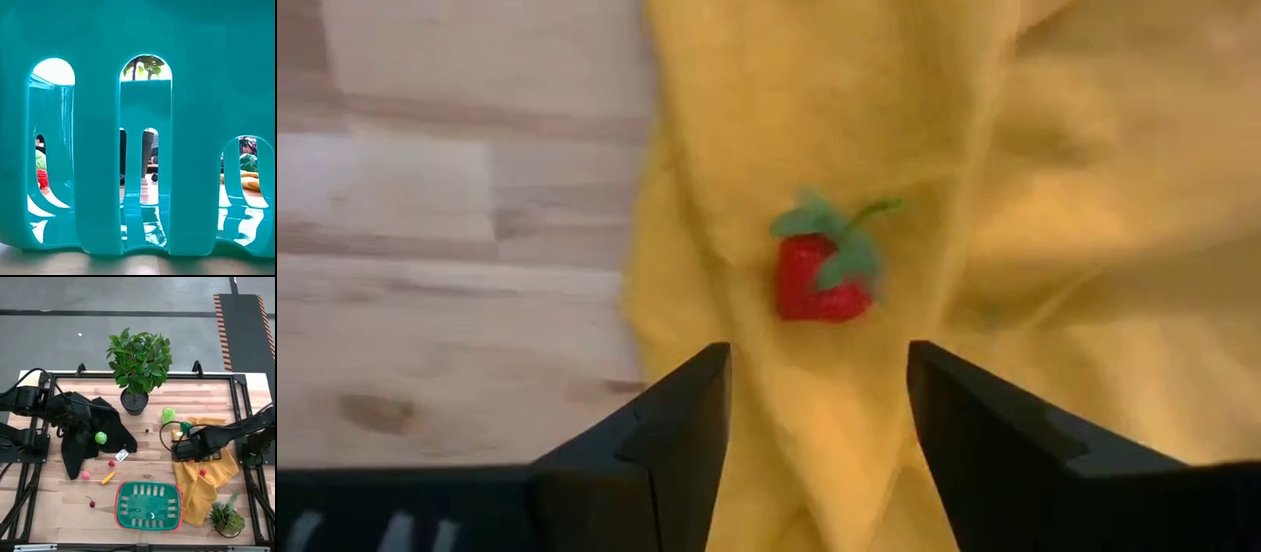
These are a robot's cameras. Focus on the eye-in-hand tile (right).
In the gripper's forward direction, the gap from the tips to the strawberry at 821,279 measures 0.033 m.
